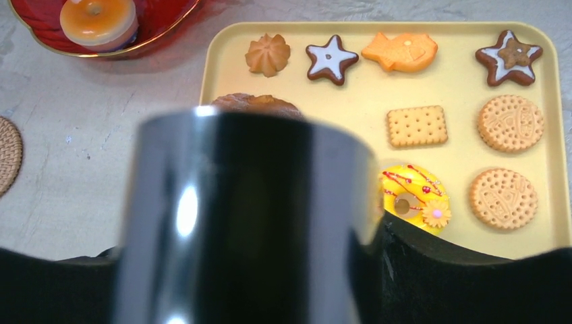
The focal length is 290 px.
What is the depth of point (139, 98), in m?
0.298
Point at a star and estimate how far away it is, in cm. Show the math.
Pixel: (507, 59)
Opposite edges: (508, 30), (509, 79)
Apparent size = sqrt((509 - 508)**2 + (79 - 30)**2) = 49 px
True size ~ 4.3 cm
Distance = focal length * true size / apparent size = 290 * 4.3 / 49 = 25.4 cm
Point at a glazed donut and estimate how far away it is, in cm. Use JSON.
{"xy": [98, 21], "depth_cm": 27.7}
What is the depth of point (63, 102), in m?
0.309
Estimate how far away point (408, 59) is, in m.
0.252
